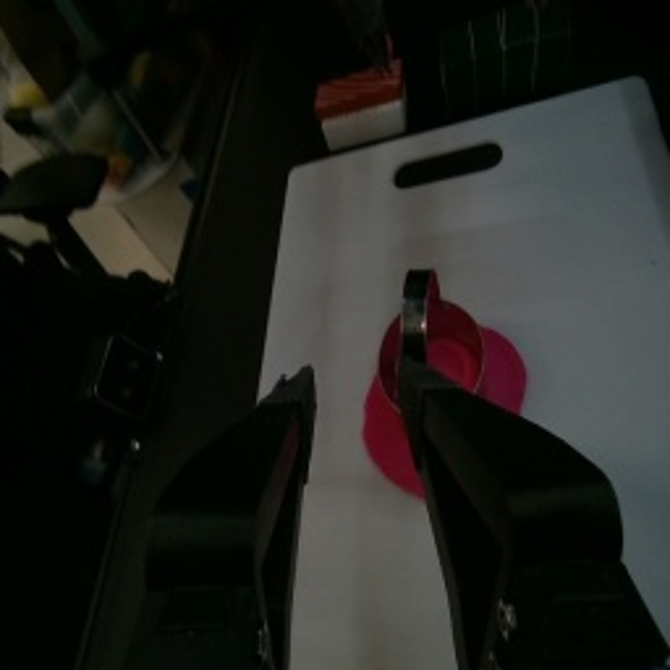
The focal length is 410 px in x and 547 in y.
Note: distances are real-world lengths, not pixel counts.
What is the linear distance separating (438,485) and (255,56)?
0.440 meters

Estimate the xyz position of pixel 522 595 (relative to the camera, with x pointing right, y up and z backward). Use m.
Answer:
(0.032, -0.033, -0.069)

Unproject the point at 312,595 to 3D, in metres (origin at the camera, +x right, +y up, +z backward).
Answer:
(-0.012, -0.108, -0.226)

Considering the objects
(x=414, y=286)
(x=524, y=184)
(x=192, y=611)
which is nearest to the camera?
(x=192, y=611)

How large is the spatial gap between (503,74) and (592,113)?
6.4 cm

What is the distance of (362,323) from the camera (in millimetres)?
279

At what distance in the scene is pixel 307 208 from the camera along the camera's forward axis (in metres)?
0.335

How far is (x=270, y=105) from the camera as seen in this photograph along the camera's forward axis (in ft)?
1.333

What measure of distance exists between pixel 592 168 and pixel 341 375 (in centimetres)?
18.9

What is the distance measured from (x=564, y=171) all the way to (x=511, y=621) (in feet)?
0.840

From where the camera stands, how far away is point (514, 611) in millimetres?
71

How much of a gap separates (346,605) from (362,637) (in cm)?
1.4

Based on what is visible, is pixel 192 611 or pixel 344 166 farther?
pixel 344 166

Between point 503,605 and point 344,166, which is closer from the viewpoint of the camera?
point 503,605

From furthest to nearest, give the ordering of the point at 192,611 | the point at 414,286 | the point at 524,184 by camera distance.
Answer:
the point at 524,184
the point at 414,286
the point at 192,611

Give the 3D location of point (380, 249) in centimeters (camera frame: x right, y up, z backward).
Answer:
(3.3, 4.6, -29.5)

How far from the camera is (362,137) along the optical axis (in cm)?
34.1

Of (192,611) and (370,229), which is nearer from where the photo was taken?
(192,611)

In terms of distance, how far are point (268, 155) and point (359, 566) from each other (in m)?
0.279

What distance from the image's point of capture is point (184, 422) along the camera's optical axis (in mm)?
301

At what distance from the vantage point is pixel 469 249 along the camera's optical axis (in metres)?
0.270

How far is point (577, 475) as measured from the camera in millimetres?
75

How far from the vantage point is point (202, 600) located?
69 millimetres
